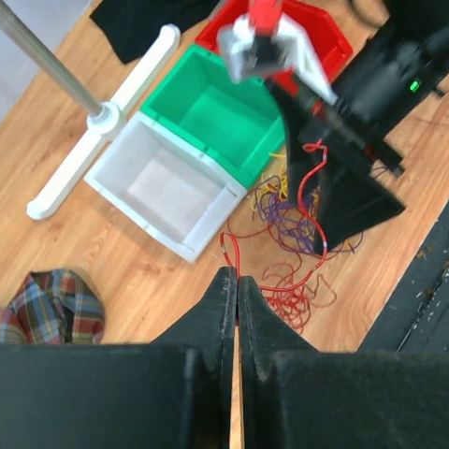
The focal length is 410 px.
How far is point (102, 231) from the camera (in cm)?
60.3
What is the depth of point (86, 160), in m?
0.63
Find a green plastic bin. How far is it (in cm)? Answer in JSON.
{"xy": [219, 112], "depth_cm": 60.6}
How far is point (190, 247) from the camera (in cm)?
51.7
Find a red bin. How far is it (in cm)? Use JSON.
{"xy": [329, 42], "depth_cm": 55.0}
